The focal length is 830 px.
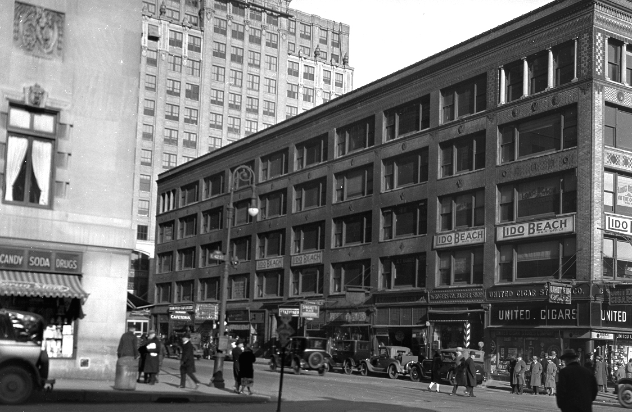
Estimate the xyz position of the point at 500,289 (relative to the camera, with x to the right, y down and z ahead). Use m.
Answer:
(10.50, 4.73, 46.83)

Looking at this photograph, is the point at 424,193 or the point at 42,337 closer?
the point at 42,337

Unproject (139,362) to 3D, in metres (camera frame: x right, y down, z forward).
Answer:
(-5.70, 5.06, 26.76)

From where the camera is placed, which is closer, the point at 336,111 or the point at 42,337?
the point at 42,337

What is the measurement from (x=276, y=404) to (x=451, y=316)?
28.0 m

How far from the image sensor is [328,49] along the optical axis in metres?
63.7

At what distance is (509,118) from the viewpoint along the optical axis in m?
48.1

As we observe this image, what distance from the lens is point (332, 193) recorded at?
2491 inches

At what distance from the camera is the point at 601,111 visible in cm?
4319

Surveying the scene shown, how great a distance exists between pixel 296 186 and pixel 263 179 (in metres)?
5.49

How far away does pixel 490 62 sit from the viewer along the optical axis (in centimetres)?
5012

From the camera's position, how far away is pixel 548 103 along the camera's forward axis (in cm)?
4580

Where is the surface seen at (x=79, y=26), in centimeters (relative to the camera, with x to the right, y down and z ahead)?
(-670, -510, 2349)

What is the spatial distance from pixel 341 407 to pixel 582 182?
25.0 meters

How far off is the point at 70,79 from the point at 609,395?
960 inches

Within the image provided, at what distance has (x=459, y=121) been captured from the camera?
51.7 meters

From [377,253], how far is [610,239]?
1848cm

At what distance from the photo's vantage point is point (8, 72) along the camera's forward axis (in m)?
23.0

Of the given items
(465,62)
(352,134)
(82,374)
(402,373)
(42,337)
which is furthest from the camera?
(352,134)

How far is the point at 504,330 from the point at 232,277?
34.1 meters

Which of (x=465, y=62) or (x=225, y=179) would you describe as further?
(x=225, y=179)

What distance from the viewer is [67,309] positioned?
24.4m

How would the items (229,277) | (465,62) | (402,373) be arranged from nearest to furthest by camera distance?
(402,373) < (465,62) < (229,277)
